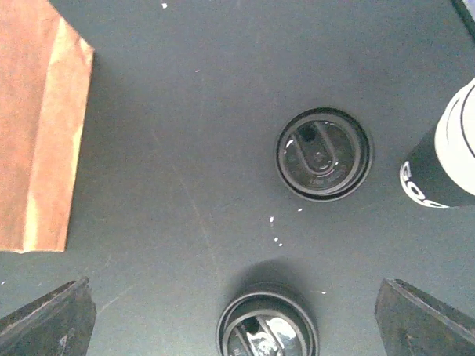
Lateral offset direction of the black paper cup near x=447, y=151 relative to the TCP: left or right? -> Right
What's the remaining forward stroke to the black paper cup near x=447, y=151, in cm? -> 12.5cm
